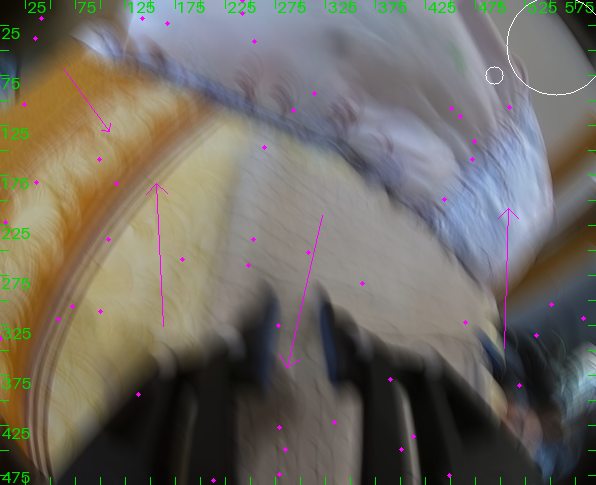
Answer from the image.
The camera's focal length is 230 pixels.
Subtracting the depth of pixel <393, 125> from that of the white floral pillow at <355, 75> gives -5.1 centimetres.
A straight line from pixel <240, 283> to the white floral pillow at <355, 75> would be 20.5 centimetres long.
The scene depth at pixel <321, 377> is 11.9 centimetres.
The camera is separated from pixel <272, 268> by 13.1 centimetres.
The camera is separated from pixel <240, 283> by 11.2 centimetres.
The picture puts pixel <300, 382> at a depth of 11.2 centimetres.
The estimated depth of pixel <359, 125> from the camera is 21.6 centimetres.
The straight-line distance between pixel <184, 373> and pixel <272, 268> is 7.9 centimetres.
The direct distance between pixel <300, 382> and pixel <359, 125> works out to 23.8 centimetres.
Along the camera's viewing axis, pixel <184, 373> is 6.3 centimetres out.
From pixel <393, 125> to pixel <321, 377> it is 25.5 centimetres.
